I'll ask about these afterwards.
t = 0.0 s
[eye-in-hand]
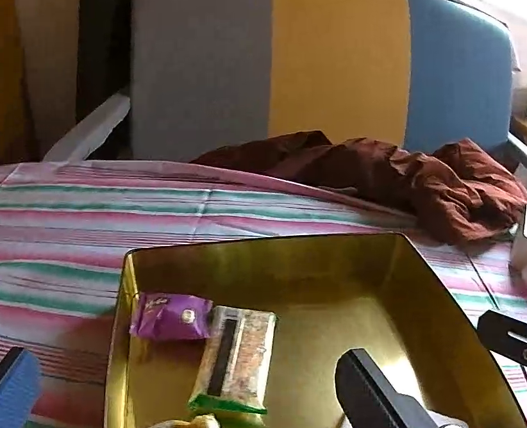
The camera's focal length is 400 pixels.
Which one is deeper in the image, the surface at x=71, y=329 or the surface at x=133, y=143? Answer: surface at x=133, y=143
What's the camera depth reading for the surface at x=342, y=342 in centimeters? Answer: 33
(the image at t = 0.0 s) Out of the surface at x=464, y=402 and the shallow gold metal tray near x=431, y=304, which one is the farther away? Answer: shallow gold metal tray near x=431, y=304
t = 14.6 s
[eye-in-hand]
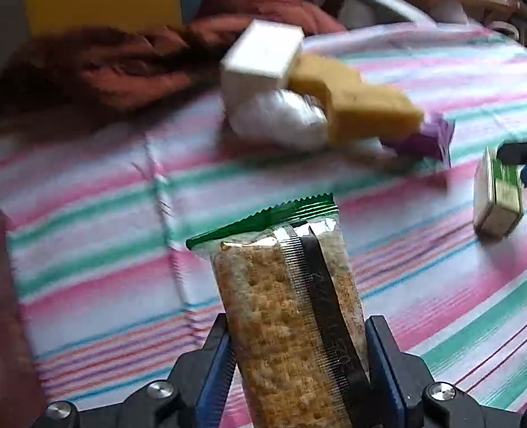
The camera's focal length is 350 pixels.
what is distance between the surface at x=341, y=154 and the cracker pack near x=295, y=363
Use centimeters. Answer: 22
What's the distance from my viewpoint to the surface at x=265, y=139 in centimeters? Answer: 27
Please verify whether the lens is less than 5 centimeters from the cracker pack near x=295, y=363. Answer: no
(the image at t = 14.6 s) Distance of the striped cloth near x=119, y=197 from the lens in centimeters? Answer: 25
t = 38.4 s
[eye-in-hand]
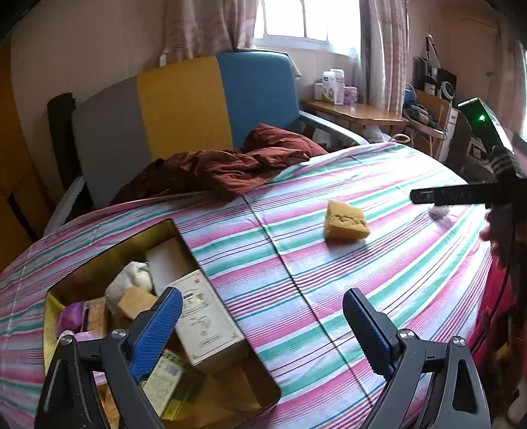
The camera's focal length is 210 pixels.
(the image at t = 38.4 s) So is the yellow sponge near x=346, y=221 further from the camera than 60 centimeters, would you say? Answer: no
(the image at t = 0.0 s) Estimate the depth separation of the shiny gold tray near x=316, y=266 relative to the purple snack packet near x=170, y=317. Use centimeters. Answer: 9
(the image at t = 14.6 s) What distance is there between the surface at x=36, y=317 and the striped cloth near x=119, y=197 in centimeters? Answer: 11
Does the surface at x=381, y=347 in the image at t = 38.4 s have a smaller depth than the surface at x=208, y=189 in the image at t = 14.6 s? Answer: yes
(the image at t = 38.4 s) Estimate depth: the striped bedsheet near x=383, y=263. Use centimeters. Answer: 28
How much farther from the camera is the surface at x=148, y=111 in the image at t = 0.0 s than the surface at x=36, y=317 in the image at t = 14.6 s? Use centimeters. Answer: 85
